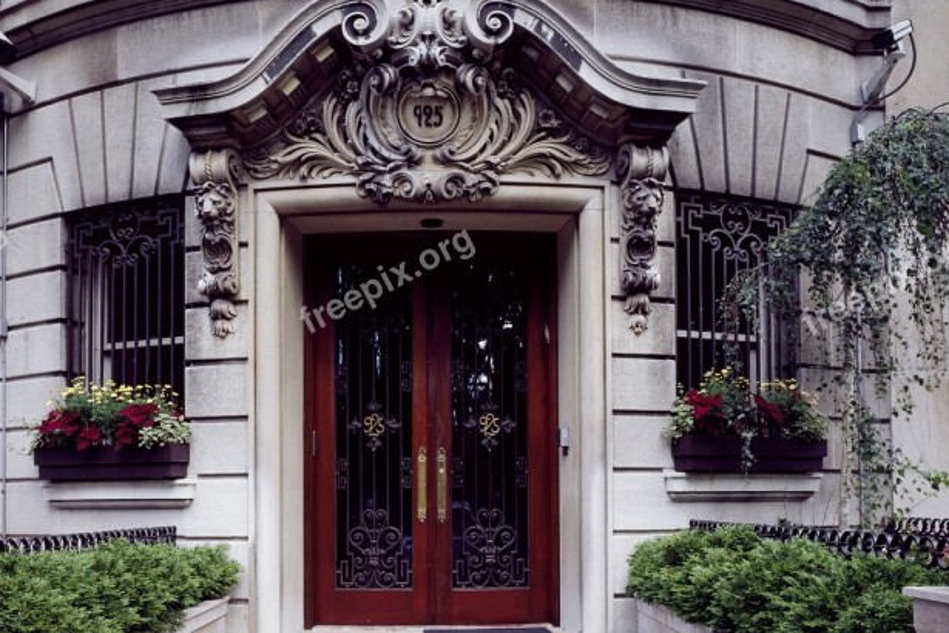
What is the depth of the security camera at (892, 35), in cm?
1094.5
